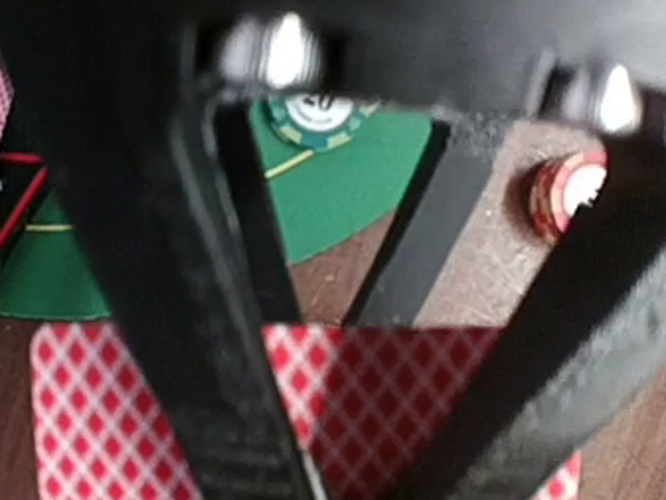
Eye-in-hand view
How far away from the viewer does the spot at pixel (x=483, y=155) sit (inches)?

Roughly 3.9 in.

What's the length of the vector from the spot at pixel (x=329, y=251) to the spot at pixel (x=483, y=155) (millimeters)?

It's about 167 mm.

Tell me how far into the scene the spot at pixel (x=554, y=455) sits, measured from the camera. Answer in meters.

Its depth is about 0.056 m.

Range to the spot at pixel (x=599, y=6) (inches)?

Depth: 1.6 in.

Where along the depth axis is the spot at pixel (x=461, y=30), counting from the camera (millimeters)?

42 mm, roughly.

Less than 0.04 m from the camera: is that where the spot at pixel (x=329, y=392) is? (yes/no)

no

